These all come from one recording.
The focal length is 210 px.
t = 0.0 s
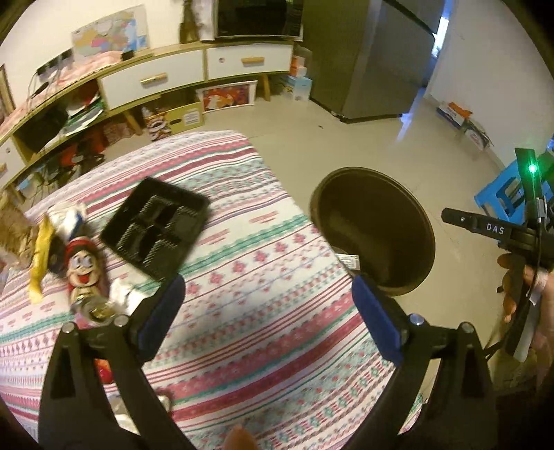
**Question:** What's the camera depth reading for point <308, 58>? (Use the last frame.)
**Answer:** Approx. 99.5 cm.

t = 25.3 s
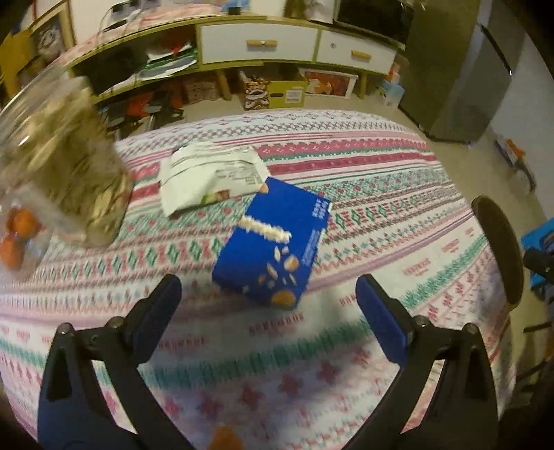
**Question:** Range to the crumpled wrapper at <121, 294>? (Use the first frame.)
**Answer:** Approx. 16.8 cm.

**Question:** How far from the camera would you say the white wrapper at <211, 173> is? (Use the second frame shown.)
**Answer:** Approx. 16.6 cm.

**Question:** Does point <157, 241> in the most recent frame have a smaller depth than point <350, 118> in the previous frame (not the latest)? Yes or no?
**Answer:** Yes.

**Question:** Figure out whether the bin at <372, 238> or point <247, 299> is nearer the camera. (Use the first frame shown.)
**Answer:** Point <247, 299>.

